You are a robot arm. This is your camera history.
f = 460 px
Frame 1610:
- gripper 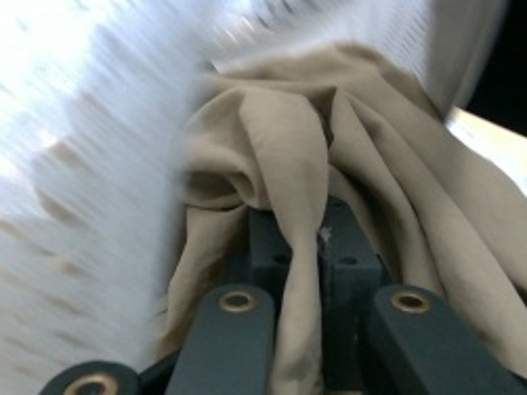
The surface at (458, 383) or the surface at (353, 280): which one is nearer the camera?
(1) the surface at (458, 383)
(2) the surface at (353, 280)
(1)
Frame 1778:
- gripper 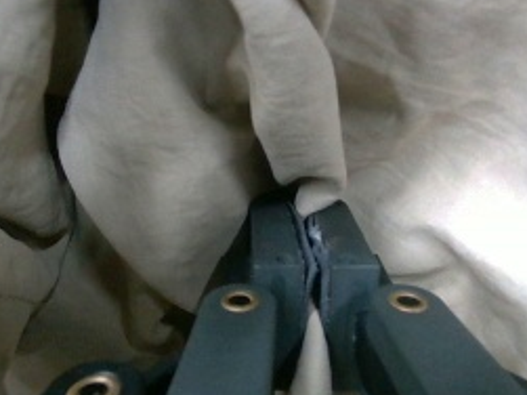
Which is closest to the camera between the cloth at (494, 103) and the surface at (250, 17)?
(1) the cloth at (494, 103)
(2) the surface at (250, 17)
(2)
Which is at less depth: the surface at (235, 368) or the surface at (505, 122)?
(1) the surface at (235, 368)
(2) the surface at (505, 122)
(1)
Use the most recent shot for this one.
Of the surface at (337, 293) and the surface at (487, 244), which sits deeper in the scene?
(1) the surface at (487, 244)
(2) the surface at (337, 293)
(1)
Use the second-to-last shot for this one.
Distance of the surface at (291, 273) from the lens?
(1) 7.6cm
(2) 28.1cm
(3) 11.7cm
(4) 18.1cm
(1)
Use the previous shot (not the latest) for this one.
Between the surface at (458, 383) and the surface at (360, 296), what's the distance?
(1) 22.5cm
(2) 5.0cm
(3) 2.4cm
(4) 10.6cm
(3)
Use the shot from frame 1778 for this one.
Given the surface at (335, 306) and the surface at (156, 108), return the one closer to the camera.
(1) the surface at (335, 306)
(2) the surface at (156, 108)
(1)
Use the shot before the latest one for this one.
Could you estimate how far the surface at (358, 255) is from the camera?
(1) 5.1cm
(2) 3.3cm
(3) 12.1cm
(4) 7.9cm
(4)
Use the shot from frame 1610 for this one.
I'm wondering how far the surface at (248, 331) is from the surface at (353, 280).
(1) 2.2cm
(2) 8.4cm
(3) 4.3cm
(1)
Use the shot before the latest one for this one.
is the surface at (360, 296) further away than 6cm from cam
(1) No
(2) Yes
(2)
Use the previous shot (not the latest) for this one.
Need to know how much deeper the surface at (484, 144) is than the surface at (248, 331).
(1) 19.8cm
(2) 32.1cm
(2)
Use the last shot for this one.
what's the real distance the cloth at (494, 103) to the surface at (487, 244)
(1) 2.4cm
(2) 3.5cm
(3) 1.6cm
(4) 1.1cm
(2)
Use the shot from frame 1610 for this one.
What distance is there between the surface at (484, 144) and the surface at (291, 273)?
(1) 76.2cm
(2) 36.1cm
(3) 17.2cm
(2)
